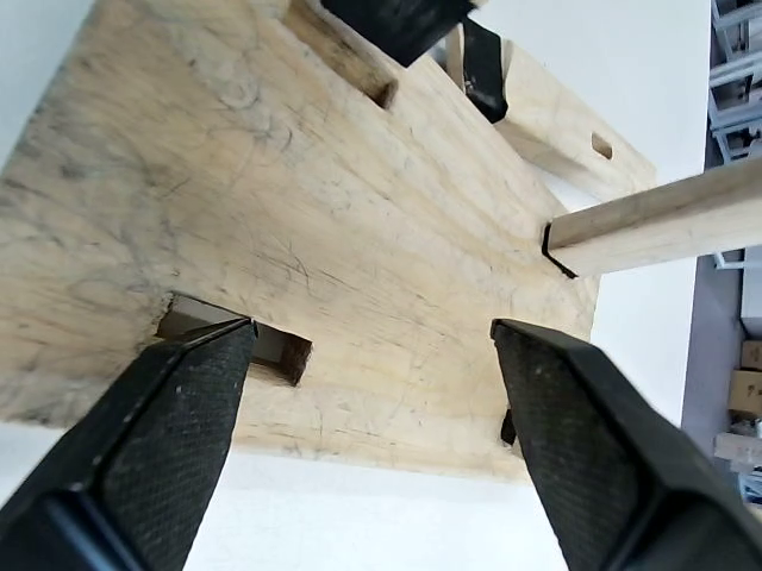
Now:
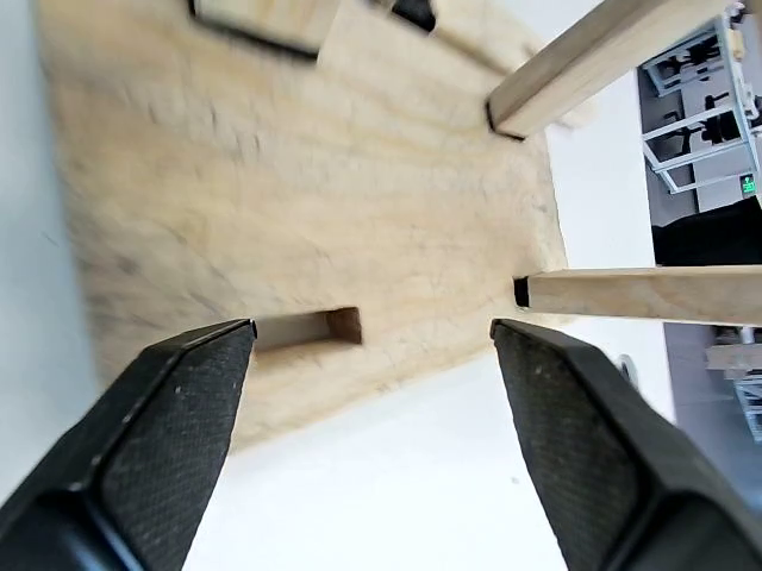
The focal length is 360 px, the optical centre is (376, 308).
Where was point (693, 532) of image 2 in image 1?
on the gripper
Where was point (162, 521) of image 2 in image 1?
on the gripper
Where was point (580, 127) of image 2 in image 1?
hidden
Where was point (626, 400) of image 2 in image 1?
on the gripper
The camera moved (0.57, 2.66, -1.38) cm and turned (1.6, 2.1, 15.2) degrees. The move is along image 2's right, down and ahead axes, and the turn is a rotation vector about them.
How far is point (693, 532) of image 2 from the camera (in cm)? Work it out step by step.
Match in image 1: it moves with the camera, so can't triangulate
Estimated depth ≈ 4.6 cm
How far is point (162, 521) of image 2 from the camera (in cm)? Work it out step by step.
Match in image 1: it moves with the camera, so can't triangulate
Estimated depth ≈ 5.9 cm
